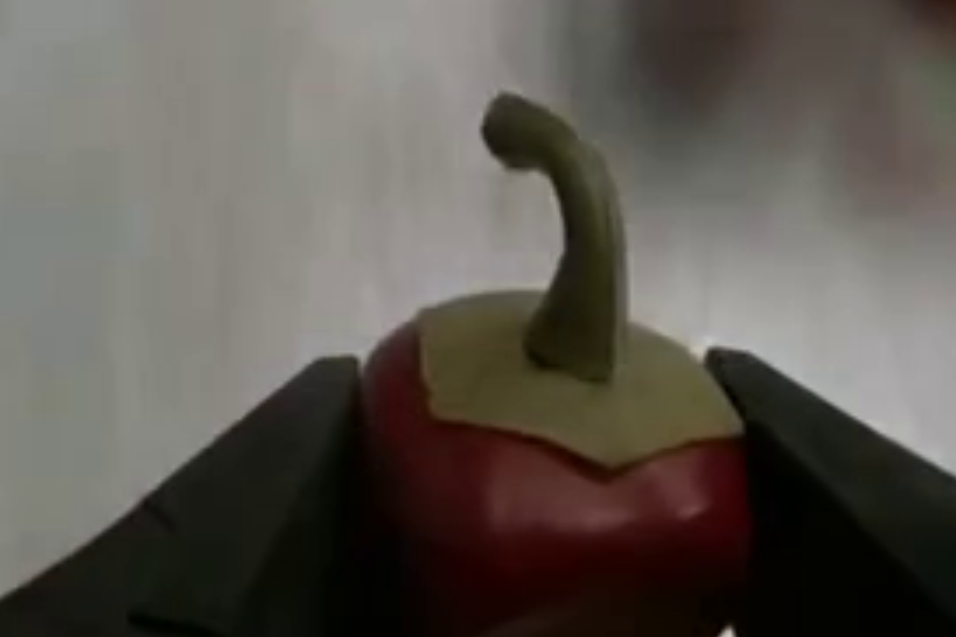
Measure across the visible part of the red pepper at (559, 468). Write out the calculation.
Actual size ≈ 2.8 cm
Edge pixels: (374, 476), (742, 462)
Size in the image = sqrt((742 - 374)^2 + (476 - 462)^2) = 368 px
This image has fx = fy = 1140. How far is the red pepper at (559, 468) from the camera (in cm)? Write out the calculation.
Distance = focal length * actual size / size in the image = 1140 * 2.8 / 368 = 8.7 cm
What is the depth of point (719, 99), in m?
0.267
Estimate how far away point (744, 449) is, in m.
0.092
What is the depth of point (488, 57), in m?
0.268
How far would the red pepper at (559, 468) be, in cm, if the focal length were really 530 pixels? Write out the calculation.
Distance = focal length * actual size / size in the image = 530 * 2.8 / 368 = 4.0 cm
